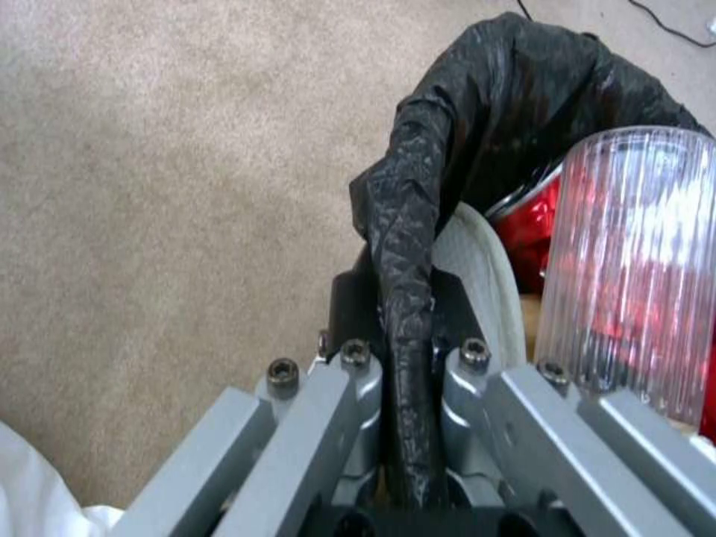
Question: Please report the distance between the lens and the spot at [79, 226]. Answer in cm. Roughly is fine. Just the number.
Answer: 47

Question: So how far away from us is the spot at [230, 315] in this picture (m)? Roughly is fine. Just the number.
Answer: 0.48

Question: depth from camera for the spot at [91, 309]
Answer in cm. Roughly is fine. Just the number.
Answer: 44

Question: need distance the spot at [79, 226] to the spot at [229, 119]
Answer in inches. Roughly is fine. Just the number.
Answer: 10

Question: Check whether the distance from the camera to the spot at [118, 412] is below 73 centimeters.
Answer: Yes

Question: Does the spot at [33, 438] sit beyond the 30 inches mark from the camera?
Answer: No

